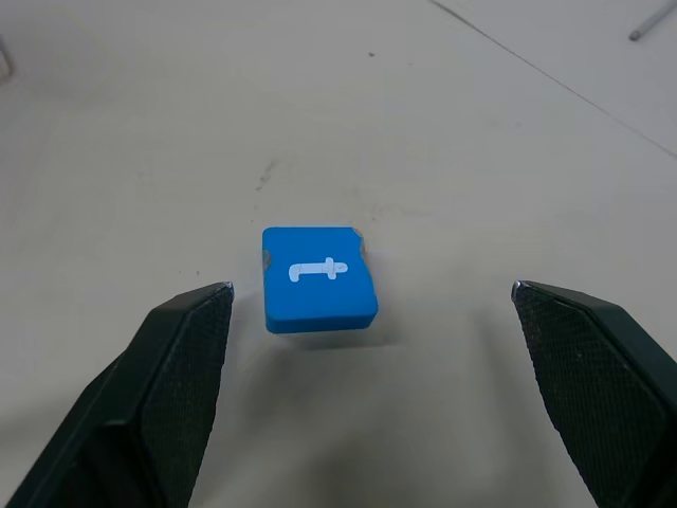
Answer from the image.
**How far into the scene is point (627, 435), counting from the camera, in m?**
I'd estimate 0.064 m.

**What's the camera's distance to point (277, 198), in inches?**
About 6.1 in from the camera.

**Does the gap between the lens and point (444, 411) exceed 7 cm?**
Yes

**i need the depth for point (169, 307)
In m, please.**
Around 0.077 m.

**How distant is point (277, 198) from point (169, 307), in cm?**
About 8.4 cm.

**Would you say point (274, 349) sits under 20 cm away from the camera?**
Yes

